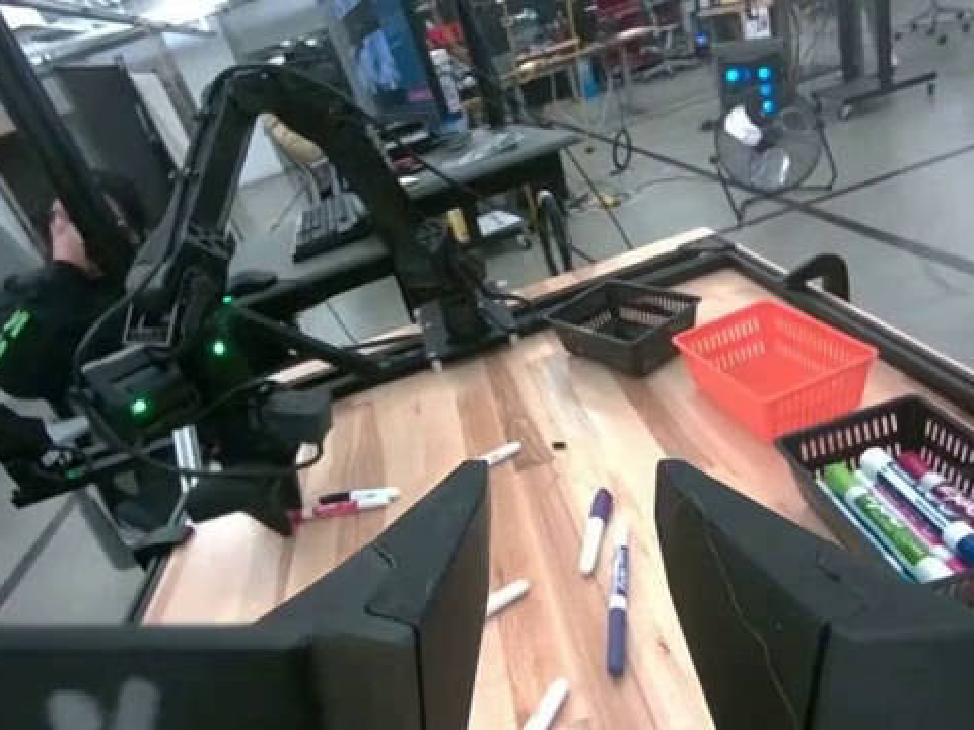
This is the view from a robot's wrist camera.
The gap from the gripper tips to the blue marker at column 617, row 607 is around 36.8 centimetres.
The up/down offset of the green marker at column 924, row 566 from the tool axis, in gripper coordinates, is 18.7 centimetres down.
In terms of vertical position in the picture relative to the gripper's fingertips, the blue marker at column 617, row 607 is further down.
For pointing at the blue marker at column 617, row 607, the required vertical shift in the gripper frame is down.
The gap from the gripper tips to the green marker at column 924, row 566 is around 37.1 centimetres.
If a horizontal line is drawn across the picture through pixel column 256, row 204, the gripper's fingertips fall below it.
